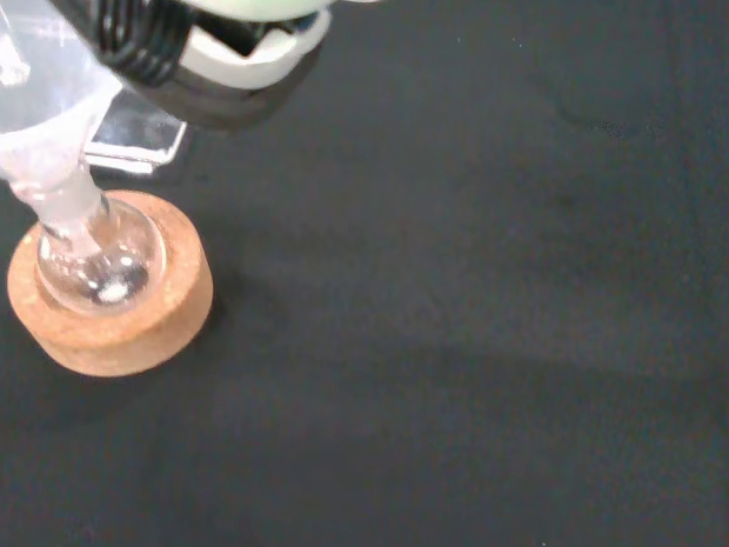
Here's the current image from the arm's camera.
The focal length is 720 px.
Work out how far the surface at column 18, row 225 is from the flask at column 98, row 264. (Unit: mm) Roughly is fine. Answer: 89 mm or so.
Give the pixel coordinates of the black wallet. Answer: I can't answer that: there isn't a black wallet in the photo.
